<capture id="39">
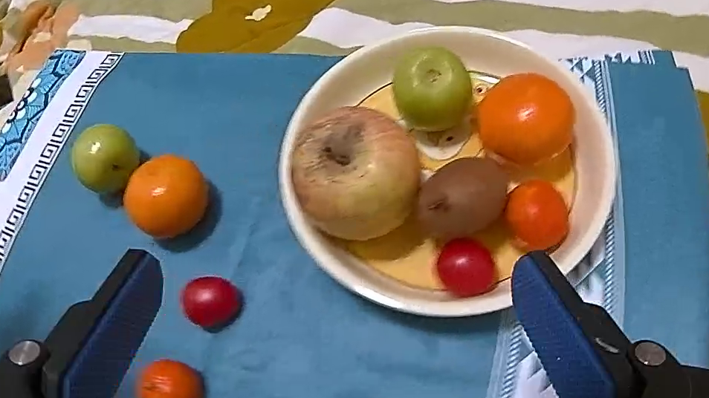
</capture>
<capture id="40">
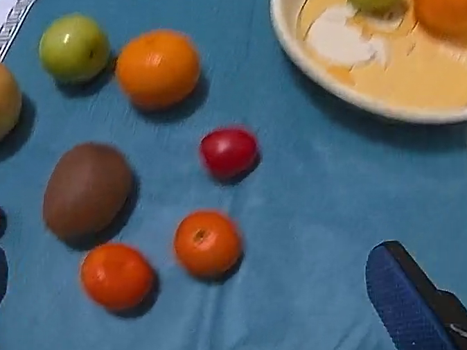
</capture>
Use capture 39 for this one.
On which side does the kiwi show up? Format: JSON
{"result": "right"}
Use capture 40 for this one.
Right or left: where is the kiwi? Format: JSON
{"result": "left"}
